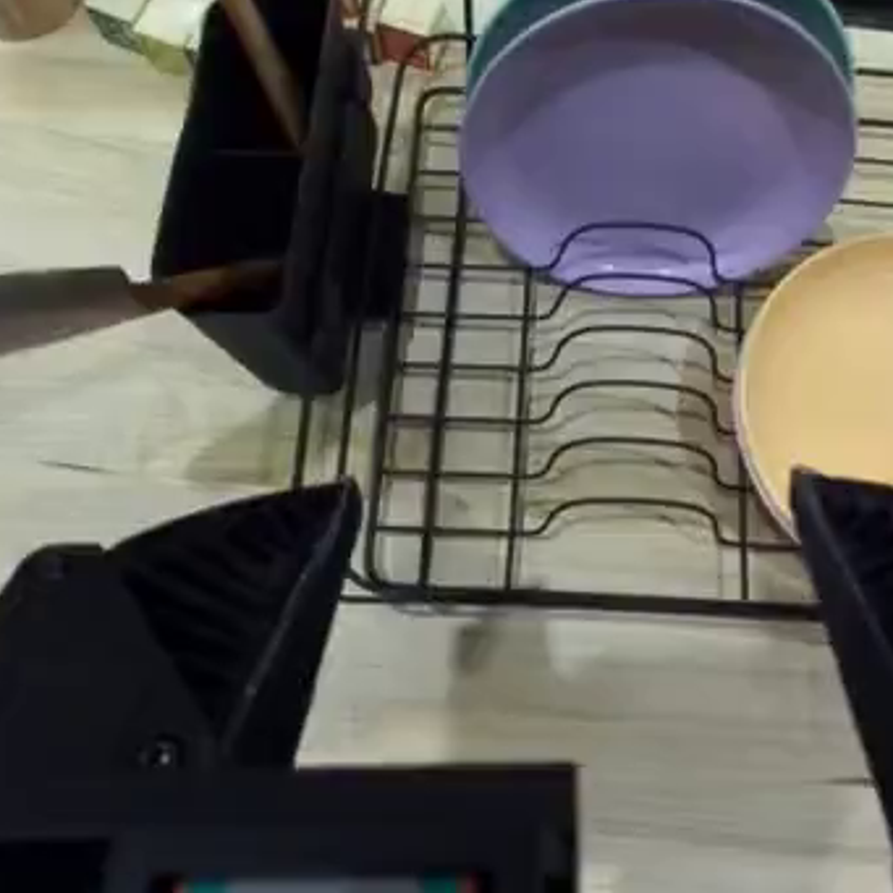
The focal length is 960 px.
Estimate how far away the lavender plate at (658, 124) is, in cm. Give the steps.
Physical span ≈ 17.4 cm
Opposite edges: (462, 140), (855, 140)
Apparent span = 855 - 462 = 393 px
Depth = focal length * physical span / apparent span = 960 * 17.4 / 393 = 42.5 cm
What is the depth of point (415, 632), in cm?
44.5
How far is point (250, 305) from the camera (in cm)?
39.6
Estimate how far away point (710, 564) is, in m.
0.463
